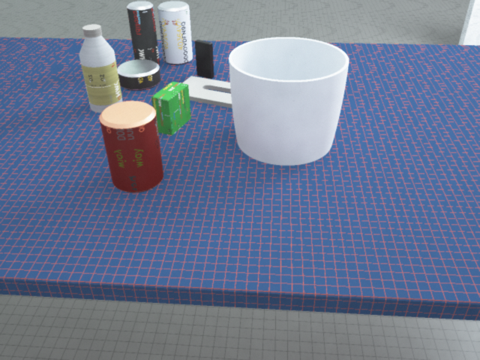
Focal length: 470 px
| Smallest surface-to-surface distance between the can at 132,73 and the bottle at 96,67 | 0.039 meters |
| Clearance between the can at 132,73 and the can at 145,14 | 0.017 meters |
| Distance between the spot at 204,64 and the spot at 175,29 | 0.105 meters |
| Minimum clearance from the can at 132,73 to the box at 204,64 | 0.077 meters |
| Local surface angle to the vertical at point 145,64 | 90° |
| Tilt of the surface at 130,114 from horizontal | 0° |
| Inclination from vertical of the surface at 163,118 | 0° |
